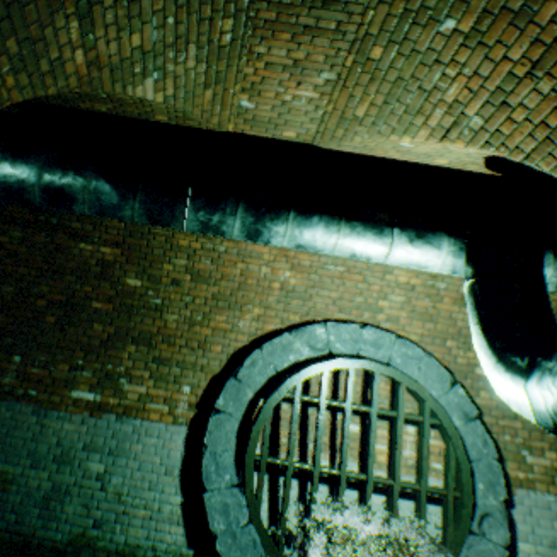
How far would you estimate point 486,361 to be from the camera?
4704 mm

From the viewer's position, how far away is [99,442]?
267 inches

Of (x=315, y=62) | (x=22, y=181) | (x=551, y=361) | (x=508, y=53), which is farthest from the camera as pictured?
(x=22, y=181)

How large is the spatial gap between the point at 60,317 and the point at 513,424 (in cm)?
587

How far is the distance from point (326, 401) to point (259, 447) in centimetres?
101

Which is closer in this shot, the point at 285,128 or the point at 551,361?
the point at 551,361

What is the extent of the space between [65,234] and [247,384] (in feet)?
9.74

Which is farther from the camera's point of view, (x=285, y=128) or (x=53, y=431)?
(x=53, y=431)

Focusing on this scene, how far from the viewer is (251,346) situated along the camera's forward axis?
7371mm

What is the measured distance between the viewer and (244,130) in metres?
5.36

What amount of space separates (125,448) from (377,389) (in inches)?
121

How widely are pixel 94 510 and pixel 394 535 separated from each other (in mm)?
3335

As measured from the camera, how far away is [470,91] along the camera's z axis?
4.15m

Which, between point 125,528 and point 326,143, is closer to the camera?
point 326,143

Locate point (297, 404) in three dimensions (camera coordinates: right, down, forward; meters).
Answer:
(0.16, 1.40, 6.86)

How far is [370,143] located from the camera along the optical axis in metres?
5.28

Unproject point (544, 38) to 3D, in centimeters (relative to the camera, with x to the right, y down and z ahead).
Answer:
(166, -154, 352)

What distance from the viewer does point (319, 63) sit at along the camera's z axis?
175 inches

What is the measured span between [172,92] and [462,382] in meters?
5.33

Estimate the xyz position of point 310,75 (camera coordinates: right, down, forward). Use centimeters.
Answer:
(28, -176, 457)

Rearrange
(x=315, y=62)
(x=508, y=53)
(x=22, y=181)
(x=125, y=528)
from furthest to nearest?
1. (x=125, y=528)
2. (x=22, y=181)
3. (x=315, y=62)
4. (x=508, y=53)

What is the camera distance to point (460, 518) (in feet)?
22.9

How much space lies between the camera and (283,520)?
671cm
